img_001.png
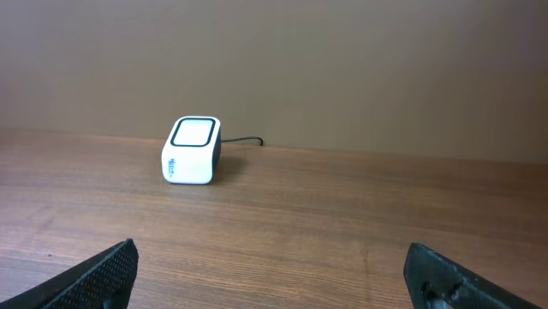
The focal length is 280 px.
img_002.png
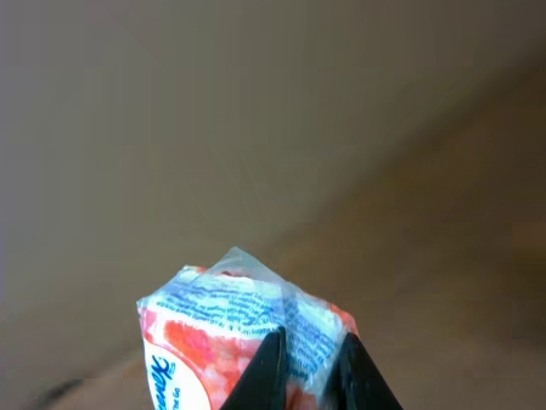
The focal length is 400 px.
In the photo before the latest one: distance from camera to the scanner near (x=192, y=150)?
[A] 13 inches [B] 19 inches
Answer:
B
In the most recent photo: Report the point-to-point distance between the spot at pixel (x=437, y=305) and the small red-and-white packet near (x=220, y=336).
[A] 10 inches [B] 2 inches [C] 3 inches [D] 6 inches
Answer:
A
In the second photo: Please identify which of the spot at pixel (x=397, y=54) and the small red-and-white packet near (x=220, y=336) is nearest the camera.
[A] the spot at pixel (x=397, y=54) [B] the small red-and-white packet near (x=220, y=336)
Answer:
B
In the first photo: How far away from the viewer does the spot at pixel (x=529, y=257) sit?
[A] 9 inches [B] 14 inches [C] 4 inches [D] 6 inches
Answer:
B
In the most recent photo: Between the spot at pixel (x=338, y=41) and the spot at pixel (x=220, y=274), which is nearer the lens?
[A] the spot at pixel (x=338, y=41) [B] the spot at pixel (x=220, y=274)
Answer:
B
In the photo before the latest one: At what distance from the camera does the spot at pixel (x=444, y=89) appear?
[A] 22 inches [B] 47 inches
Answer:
A
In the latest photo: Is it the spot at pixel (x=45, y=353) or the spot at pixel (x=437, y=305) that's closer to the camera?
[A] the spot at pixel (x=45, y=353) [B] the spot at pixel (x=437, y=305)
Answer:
B
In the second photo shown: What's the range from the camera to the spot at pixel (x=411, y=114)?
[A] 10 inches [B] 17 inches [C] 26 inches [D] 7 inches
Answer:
B
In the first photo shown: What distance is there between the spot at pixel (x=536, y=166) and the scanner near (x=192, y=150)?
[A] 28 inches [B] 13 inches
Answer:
A
